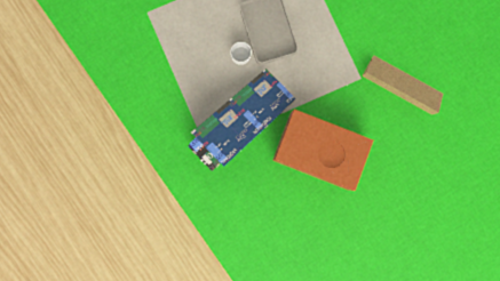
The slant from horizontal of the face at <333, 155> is 0 degrees.
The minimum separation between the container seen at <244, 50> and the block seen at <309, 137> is 117 mm.
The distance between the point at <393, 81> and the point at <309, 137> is 186 mm.
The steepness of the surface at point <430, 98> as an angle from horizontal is 39 degrees.
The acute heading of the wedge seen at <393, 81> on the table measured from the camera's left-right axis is 30 degrees.
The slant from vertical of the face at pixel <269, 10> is 90 degrees.
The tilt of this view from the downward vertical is 3 degrees.
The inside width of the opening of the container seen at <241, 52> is 34 mm.
